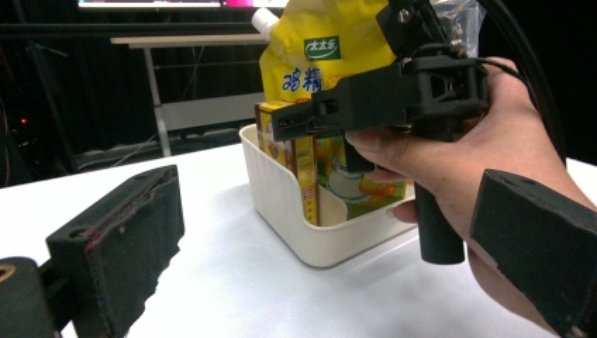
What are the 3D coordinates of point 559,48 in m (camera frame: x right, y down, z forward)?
(0.783, -0.362, 0.910)

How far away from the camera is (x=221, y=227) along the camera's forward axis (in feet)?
1.030

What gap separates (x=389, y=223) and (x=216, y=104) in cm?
168.4

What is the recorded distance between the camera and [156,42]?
1083mm

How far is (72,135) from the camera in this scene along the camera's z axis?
1.835 m

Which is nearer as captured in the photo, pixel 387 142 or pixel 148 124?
pixel 387 142

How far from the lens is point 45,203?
13.62 inches

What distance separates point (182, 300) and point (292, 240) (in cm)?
9.9

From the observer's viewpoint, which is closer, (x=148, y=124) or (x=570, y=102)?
(x=570, y=102)

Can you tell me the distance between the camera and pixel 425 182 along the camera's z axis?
6.30 inches

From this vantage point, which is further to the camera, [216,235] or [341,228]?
[216,235]

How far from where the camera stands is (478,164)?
14.3cm

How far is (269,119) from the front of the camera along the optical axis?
0.262 metres

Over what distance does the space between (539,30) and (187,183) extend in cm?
115.3

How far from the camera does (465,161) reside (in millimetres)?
147

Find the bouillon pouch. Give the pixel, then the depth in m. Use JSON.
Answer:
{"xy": [327, 54], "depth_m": 0.256}

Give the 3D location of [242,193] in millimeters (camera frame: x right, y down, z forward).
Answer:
(-68, 30, 375)

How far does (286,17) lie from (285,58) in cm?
3.4
